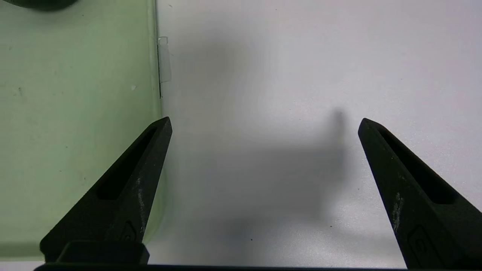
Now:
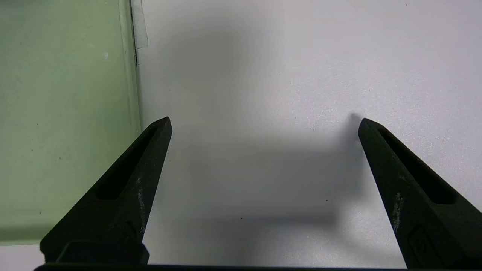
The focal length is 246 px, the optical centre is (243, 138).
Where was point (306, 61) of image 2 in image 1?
[314, 99]
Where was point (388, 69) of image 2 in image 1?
[387, 109]
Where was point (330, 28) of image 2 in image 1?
[336, 70]
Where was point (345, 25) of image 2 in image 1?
[349, 68]
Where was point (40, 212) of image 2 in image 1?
hidden
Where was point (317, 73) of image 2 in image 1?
[324, 111]
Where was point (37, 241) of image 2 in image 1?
hidden
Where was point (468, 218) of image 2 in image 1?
on the gripper
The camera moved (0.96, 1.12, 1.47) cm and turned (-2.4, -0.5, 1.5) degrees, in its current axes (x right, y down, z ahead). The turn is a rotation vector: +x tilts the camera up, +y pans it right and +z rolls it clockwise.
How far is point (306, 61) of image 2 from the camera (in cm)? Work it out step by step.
Same point in image 1: (314, 99)
Lens distortion: small
Corrected for the turn = (314, 99) rotated by (2.4, 0.5, -1.5) degrees = (316, 86)
Disparity in y = 86 - 61 = 25 px
Pixels from centre = 86 - 138 = -52 px
Depth = (focal length · move down - pixels from centre · move ahead) / disparity = (246 · 1.12 - (-52) · 1.47) / 25 = (275.52 - (-76.44)) / 25 = 351.96 / 25 = 14.1 cm
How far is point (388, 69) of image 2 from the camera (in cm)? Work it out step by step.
Same point in image 1: (387, 109)
Lens distortion: small
Corrected for the turn = (387, 109) rotated by (2.4, 0.5, -1.5) degrees = (390, 94)
Disparity in y = 94 - 69 = 25 px
Pixels from centre = 94 - 138 = -44 px
Depth = (focal length · move down - pixels from centre · move ahead) / disparity = (246 · 1.12 - (-44) · 1.47) / 25 = (275.52 - (-64.68)) / 25 = 340.2 / 25 = 13.6 cm
